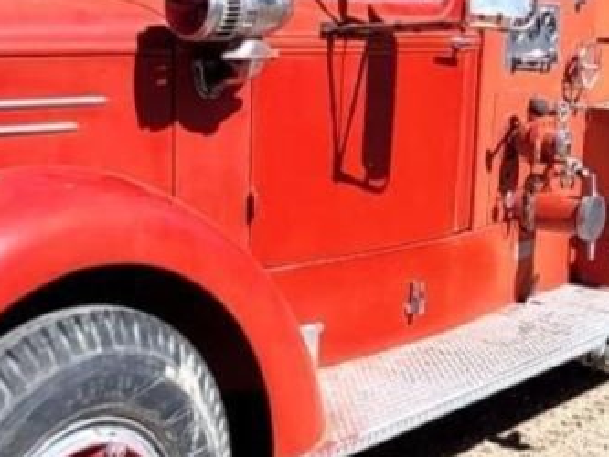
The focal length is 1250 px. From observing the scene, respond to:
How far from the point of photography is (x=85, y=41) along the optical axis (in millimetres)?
2975

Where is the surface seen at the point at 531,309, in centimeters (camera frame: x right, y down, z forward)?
(81, 30, 466)

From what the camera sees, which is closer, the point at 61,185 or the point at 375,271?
the point at 61,185

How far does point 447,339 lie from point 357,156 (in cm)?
81

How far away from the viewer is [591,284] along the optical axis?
16.7 ft

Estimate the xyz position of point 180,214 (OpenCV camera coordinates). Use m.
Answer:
(-0.28, -0.03, 2.82)

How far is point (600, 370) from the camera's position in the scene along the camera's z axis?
200 inches

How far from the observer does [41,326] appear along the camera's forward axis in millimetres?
2506

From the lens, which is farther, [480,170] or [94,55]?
[480,170]

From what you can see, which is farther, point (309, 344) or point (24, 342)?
point (309, 344)

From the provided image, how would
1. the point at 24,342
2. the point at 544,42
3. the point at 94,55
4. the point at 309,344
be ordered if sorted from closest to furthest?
the point at 24,342 < the point at 94,55 < the point at 309,344 < the point at 544,42

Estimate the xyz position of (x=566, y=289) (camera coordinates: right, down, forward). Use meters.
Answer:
(1.00, 0.24, 5.00)

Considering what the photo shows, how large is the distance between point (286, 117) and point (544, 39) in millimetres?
1396

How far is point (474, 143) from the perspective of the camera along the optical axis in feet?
13.9

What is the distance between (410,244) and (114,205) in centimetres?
160

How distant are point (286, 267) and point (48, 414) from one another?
4.17ft

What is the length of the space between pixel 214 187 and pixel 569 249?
2.14m

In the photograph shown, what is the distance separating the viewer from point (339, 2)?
142 inches

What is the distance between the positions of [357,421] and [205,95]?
3.13ft

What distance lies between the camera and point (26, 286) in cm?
241

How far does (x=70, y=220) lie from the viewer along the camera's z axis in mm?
2518

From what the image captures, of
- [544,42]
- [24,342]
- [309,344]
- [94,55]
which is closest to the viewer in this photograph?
[24,342]

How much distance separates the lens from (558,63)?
4.66 m
